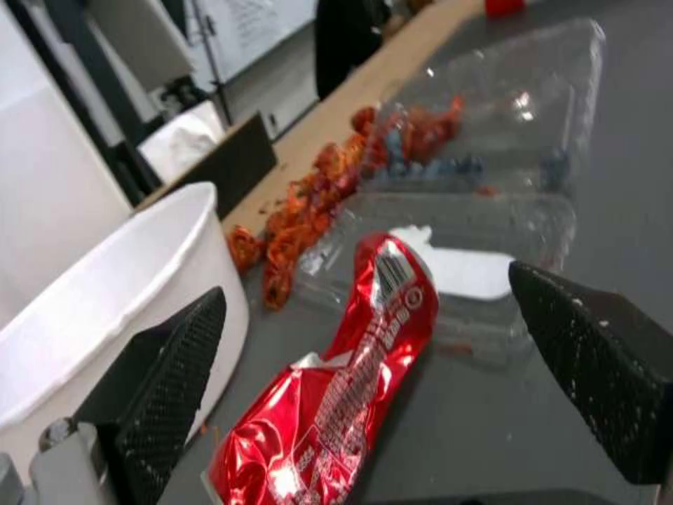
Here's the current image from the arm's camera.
Q1. Along the viewing direction, how far away is the can located at (336,378)?
A1. approx. 163 mm

Q2. How far from the camera would you say the point at (554,459) is?
A2. approx. 145 mm

